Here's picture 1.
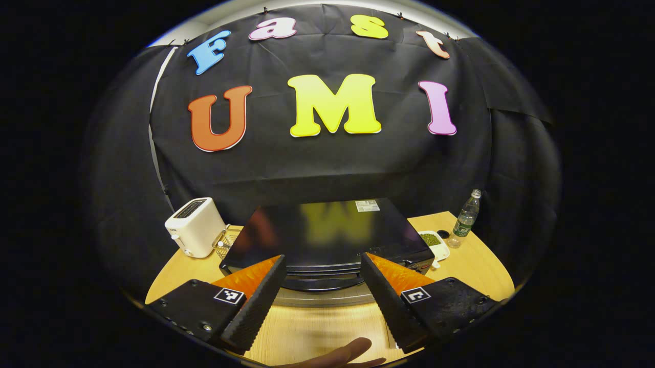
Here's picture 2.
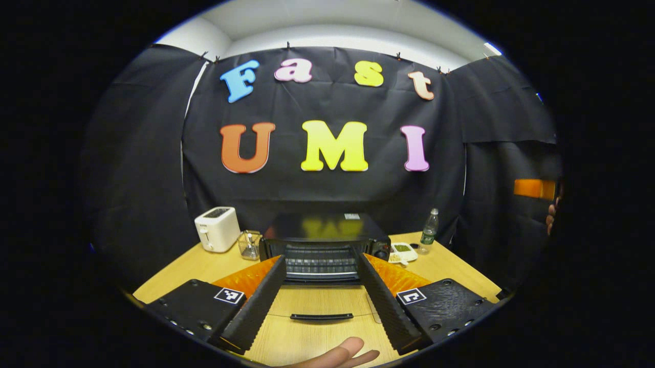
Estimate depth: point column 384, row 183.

approx. 0.784 m

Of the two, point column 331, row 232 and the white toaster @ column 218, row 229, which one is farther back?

the white toaster @ column 218, row 229

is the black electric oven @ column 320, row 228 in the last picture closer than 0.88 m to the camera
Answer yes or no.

yes

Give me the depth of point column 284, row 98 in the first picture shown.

approx. 0.491 m

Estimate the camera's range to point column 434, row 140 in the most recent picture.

approx. 0.742 m

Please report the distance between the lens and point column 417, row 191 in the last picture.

approx. 0.788 m

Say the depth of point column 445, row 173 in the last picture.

approx. 0.771 m

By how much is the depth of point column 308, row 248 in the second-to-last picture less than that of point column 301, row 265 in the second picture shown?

0.222 m

